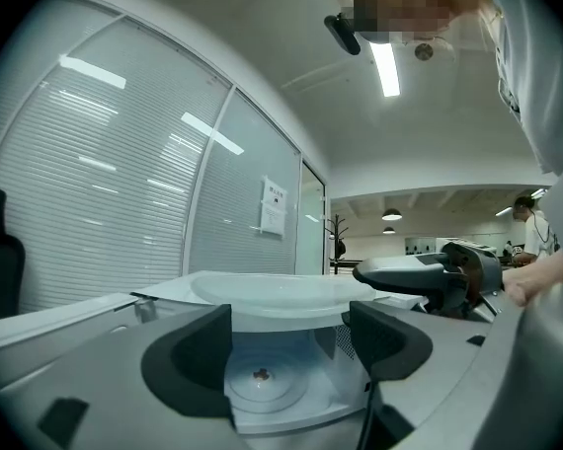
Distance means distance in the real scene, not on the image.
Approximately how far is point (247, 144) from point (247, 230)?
2.236 ft

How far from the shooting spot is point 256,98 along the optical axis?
1196mm

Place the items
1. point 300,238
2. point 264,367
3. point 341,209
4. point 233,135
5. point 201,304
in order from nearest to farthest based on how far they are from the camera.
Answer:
point 201,304 < point 264,367 < point 233,135 < point 300,238 < point 341,209

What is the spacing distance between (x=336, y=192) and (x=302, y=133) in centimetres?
112.6

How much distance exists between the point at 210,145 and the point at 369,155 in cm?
252.3

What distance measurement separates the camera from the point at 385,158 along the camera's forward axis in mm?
2050

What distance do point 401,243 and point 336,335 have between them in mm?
4823

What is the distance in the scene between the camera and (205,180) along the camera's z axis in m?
0.827

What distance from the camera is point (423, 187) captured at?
1.622 metres

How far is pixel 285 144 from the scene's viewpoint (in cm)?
155.9

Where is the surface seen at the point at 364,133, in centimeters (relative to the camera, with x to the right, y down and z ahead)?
(156.8, -178.4, 237.1)

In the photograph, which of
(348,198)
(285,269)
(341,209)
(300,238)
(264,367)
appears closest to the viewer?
(264,367)

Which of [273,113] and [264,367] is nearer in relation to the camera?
[264,367]

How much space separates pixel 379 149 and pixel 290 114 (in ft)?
5.418

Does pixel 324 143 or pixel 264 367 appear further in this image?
pixel 324 143

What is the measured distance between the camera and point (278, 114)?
1.468 metres

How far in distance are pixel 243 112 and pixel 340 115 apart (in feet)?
6.328

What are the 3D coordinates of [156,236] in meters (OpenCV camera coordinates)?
(-0.589, 0.048, 0.595)

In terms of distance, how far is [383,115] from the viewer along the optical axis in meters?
1.904

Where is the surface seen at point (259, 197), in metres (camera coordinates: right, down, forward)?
(-0.178, -0.218, 1.181)

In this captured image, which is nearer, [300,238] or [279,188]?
[279,188]

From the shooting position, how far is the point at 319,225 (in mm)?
2200

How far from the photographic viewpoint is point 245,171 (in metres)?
1.079
